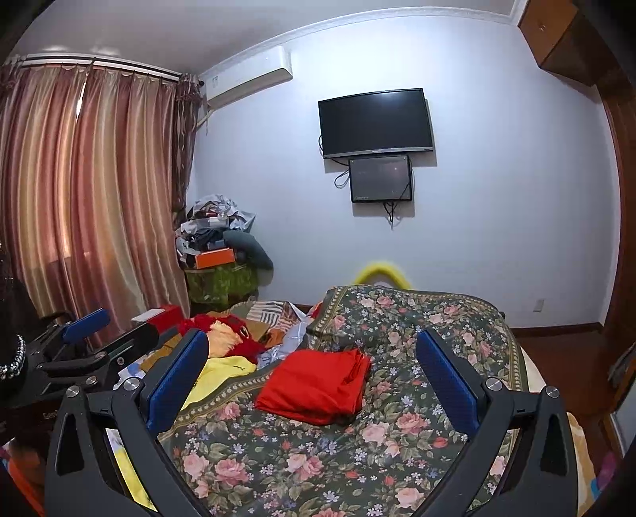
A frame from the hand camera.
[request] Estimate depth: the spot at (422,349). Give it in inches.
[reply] 4.5 inches
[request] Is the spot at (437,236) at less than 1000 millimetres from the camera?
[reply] No
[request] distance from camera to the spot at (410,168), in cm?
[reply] 133.5 centimetres
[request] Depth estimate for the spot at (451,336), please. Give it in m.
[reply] 0.629 metres
